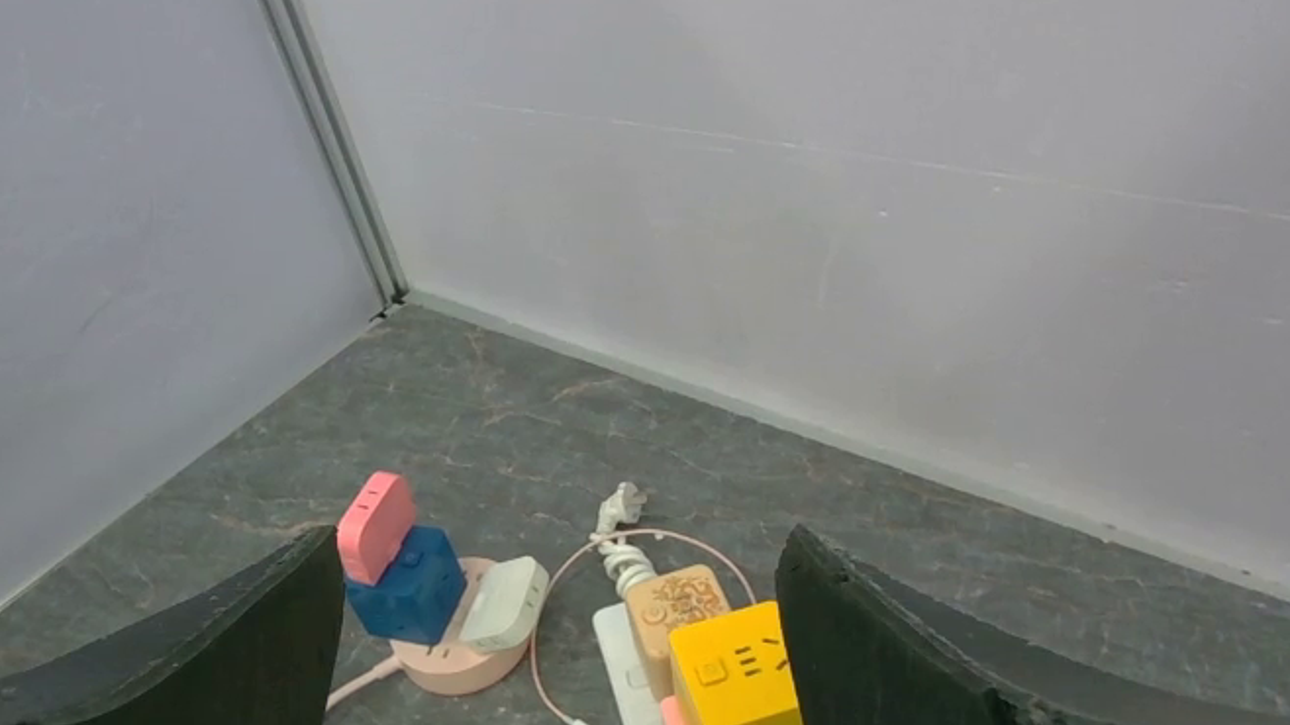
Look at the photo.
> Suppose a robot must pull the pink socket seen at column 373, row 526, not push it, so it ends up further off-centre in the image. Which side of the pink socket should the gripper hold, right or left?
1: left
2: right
1
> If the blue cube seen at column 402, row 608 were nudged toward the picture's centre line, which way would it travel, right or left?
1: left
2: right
2
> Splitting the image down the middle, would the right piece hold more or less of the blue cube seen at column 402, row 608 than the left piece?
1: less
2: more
1
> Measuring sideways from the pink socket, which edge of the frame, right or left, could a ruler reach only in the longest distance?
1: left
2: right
2
